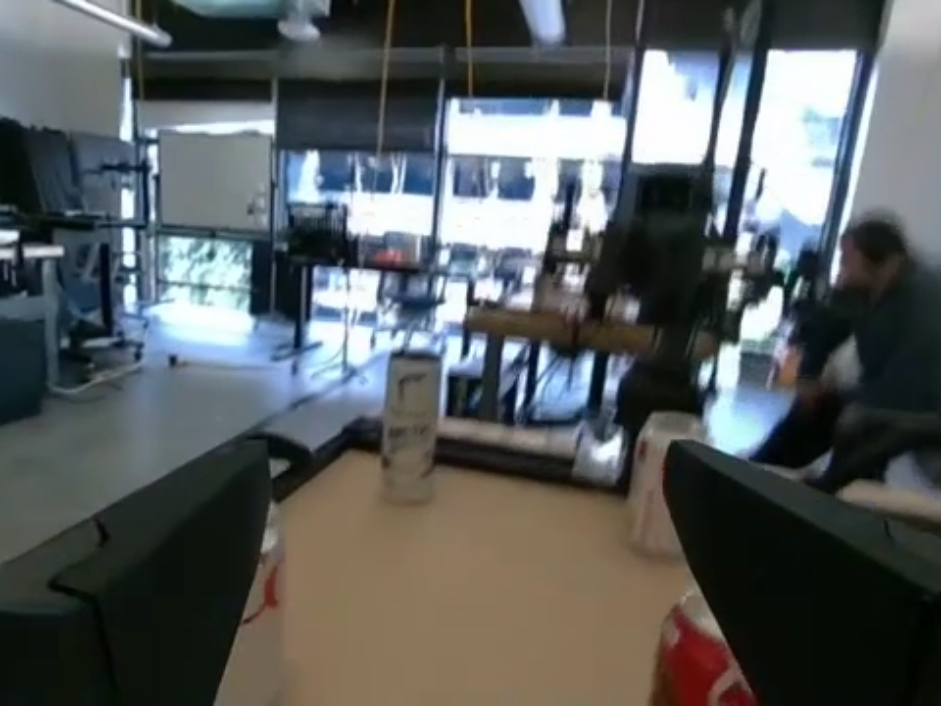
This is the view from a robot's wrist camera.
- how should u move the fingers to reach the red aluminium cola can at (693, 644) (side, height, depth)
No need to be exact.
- Approximately 12cm right, 17cm down and 13cm forward.
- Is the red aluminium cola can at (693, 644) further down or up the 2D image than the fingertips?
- In the 2D image, the red aluminium cola can at (693, 644) appears further down.
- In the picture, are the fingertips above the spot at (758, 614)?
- Yes.
